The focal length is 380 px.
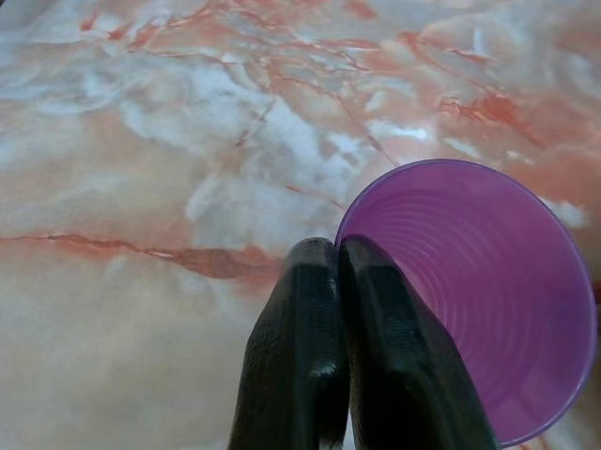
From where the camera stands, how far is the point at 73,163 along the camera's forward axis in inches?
8.42

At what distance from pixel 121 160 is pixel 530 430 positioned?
220 millimetres

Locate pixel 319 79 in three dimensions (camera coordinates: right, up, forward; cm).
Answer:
(1.1, 9.8, 25.5)

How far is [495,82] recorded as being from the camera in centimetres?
26.4

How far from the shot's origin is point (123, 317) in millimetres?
177

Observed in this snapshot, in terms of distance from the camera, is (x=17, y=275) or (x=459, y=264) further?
(x=17, y=275)

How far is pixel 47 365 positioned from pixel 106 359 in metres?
0.025

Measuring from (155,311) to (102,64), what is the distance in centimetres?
17.5

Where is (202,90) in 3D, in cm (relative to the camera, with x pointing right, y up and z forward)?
(-6.5, 8.6, 24.4)

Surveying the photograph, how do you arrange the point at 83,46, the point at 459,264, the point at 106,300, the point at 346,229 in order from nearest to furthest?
the point at 346,229 → the point at 459,264 → the point at 106,300 → the point at 83,46

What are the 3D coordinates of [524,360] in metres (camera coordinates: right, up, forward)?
(0.065, -0.040, 0.110)

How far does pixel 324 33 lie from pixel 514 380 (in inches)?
10.03

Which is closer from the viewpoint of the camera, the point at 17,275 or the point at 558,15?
the point at 17,275

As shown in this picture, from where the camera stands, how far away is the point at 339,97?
24.9cm

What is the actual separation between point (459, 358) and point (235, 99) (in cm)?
21.9

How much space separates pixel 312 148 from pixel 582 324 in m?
0.163

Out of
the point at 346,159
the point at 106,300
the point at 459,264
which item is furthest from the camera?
the point at 346,159

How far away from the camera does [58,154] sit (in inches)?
8.51

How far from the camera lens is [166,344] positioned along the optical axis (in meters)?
0.173

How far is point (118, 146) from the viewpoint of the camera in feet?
0.724

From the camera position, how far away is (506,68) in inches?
10.71

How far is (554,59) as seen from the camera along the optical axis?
280 millimetres

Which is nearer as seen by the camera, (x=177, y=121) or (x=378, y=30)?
(x=177, y=121)
